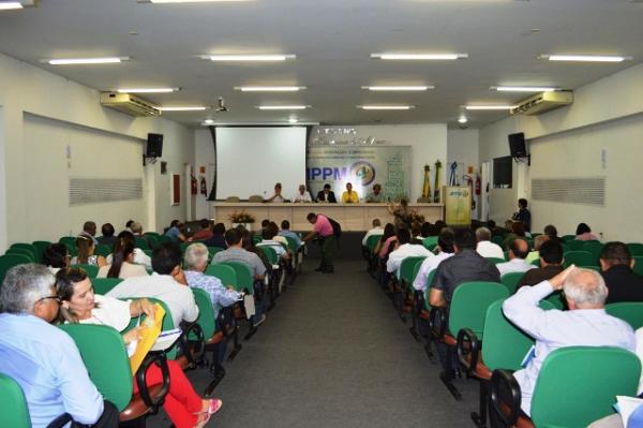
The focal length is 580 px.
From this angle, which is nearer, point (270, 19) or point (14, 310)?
point (14, 310)

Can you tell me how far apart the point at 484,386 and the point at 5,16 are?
21.8 feet

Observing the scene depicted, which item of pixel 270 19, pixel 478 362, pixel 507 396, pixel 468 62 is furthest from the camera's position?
pixel 468 62

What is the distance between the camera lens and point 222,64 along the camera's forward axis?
9.65 m

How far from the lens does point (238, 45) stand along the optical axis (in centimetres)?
835

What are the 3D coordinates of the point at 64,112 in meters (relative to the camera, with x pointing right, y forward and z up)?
(-4.79, 10.88, 1.90)

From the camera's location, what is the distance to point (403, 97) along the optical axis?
13141 mm

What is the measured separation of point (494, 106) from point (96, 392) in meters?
14.0

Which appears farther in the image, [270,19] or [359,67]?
[359,67]

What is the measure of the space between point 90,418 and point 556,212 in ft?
43.3

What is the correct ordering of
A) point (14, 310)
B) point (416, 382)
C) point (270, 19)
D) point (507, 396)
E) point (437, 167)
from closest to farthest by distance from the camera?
point (14, 310) → point (507, 396) → point (416, 382) → point (270, 19) → point (437, 167)

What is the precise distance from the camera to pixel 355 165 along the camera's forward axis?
18.8 meters

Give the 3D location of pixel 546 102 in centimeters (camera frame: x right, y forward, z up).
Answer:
(469, 1219, 233)

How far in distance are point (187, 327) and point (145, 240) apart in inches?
194

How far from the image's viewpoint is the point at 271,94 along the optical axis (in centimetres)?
1273

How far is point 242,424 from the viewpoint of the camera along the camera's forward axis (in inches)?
153

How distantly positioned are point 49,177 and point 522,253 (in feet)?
28.7

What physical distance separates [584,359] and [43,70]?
10153 mm

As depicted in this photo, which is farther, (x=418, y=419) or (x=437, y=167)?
(x=437, y=167)

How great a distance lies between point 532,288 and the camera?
3033 mm

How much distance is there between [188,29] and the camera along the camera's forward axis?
747 centimetres

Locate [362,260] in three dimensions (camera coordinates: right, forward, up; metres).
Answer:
(0.94, 13.27, -1.05)

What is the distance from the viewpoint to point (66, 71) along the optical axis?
1023 centimetres
